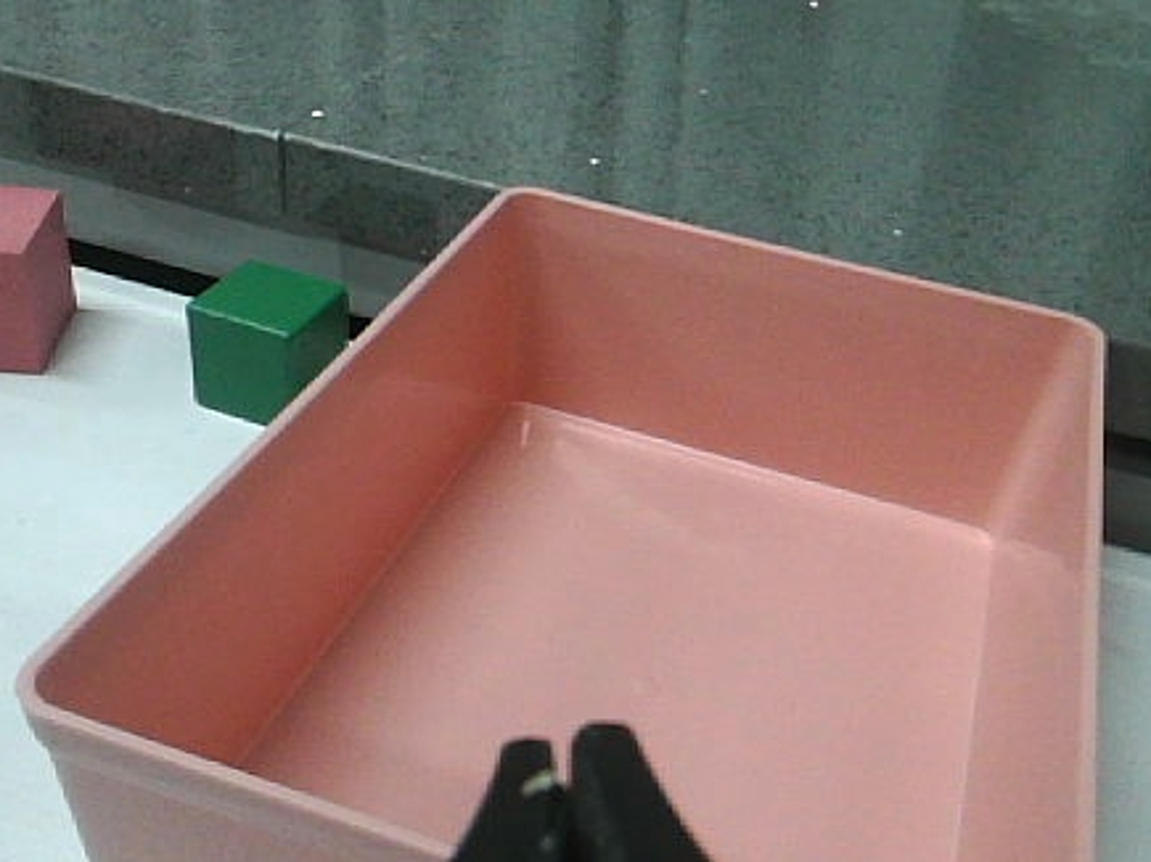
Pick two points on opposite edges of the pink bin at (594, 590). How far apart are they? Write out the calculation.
True size ≈ 24.7 cm
Edge pixels: (128, 567), (1095, 701)
Size in the image = √((1095 - 128)² + (701 - 567)²) = 976 px
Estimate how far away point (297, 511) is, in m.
0.403
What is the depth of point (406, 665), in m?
0.446
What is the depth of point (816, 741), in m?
0.439
